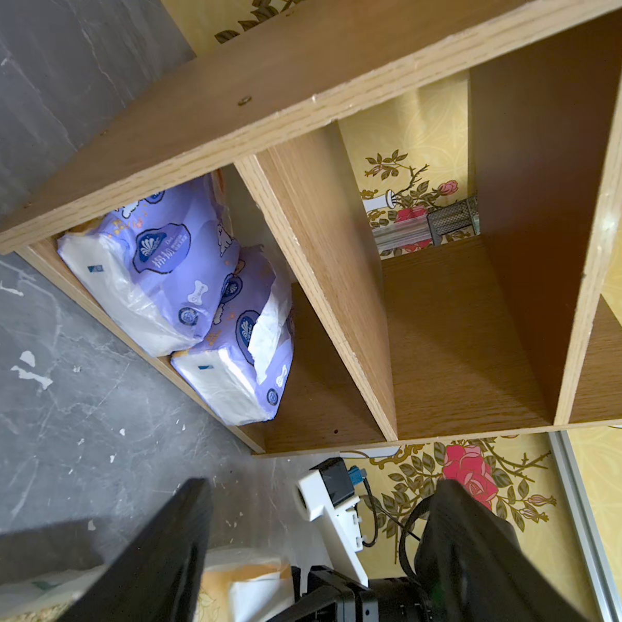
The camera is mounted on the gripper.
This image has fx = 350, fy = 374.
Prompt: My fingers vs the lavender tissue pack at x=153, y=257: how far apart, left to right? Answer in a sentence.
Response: Compared with the fingertips, the lavender tissue pack at x=153, y=257 sits off to the side by 4.3 in left.

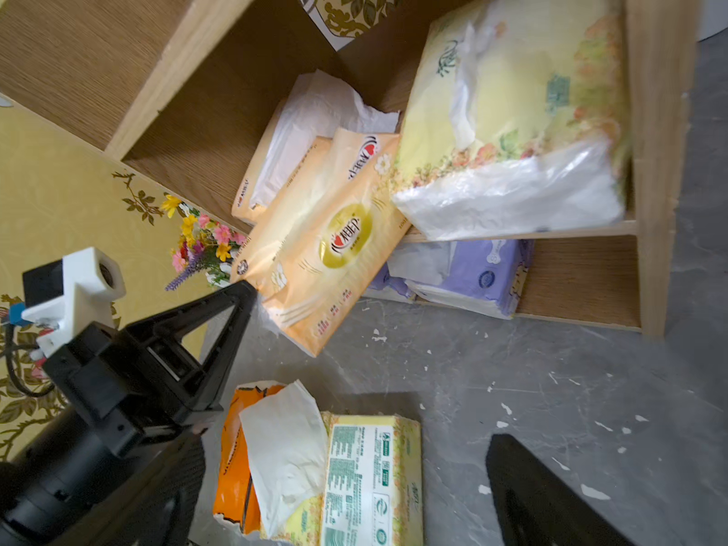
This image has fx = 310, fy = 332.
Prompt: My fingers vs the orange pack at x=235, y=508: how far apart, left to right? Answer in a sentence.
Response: Compared with the fingertips, the orange pack at x=235, y=508 sits off to the side by 4.8 in left.

